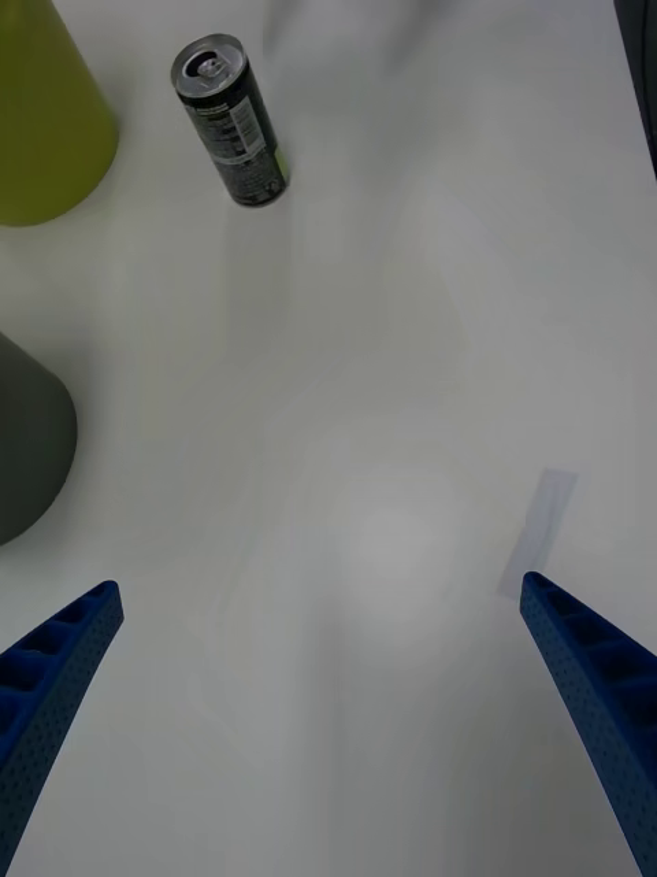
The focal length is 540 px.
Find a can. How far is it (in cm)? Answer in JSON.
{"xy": [229, 122], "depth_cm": 36.7}
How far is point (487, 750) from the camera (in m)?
0.290
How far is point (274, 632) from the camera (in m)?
0.336
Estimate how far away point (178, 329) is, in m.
0.425
